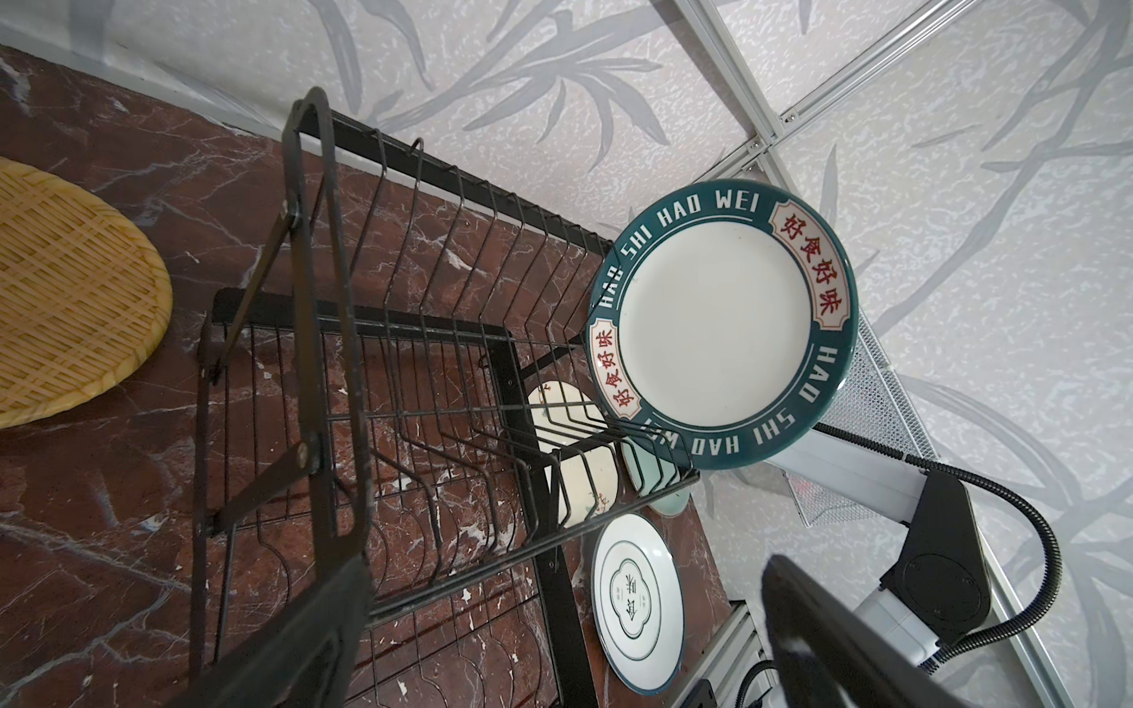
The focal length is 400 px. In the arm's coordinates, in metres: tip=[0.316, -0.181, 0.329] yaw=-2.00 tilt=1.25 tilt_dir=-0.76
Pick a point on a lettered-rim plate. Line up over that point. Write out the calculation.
Lettered-rim plate: pixel (717, 325)
Going straight down, the gripper lands at: (423, 605)
Offset right in the picture ≈ 0.172 m
Offset up in the picture ≈ 0.180 m
Picture right, in the arm's axes = (cos(yaw), sin(yaw)) = (cos(-2.00), sin(-2.00)) = (-0.416, -0.909)
Picture up, in the arm's axes = (-sin(yaw), cos(yaw)) = (0.909, -0.416)
Move = offset right · picture right + offset up · picture up = 0.172 · (-0.416, -0.909) + 0.180 · (0.909, -0.416) = (0.092, -0.231) m
New position = tip + move = (0.316, -0.181) + (0.092, -0.231) = (0.408, -0.412) m
Distance to move = √(0.092² + (-0.231)²) = 0.249 m
Lined up before the move (within 0.02 m)? 0.249 ≥ 0.02, so no
